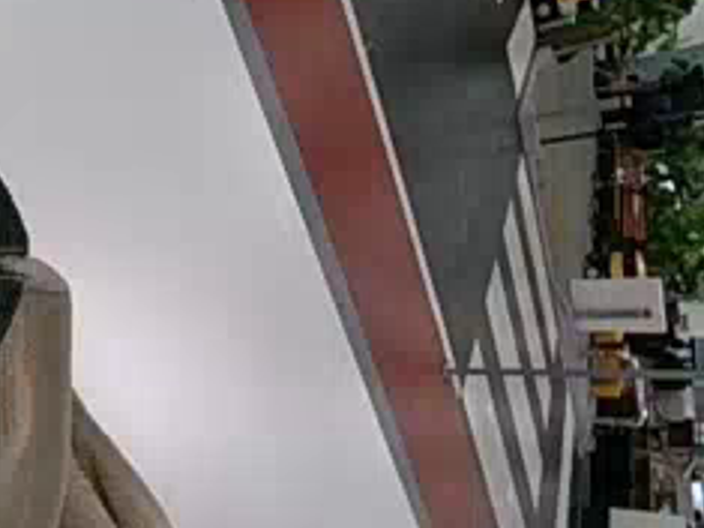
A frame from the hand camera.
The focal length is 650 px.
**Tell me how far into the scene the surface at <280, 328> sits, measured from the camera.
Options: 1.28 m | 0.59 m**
0.59 m

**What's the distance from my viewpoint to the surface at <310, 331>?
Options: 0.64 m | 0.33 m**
0.64 m

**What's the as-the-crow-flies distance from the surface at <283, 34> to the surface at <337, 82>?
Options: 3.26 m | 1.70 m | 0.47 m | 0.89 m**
0.47 m

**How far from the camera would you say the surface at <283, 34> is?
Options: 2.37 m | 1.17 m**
2.37 m

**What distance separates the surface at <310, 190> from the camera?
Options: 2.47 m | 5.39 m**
2.47 m

